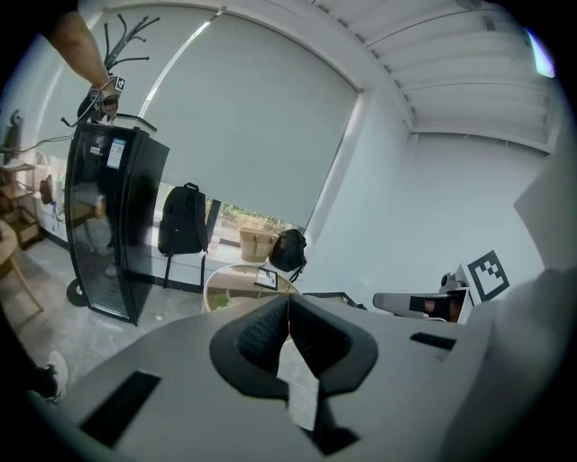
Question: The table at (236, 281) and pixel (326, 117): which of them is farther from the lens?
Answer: Pixel (326, 117)

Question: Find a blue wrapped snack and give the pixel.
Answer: Not in frame

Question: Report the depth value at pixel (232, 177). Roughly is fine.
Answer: Around 109cm

